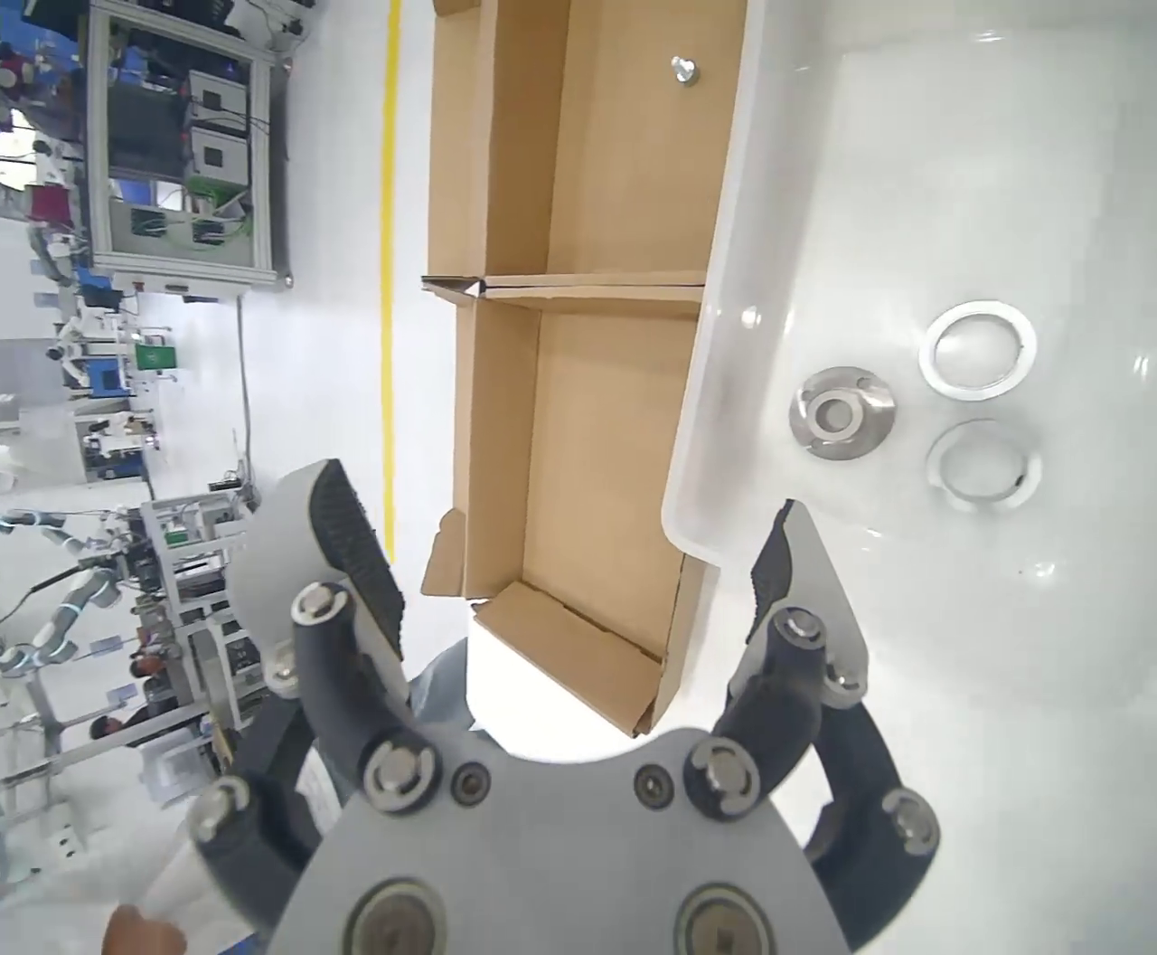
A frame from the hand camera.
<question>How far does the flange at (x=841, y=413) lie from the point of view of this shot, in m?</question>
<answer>Approx. 0.244 m.</answer>
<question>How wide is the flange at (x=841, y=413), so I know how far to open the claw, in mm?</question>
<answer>Approx. 54 mm.</answer>
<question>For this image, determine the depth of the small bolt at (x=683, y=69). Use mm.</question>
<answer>Approx. 270 mm.</answer>
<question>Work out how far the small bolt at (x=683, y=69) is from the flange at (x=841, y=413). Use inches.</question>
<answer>Approx. 9.8 in.</answer>
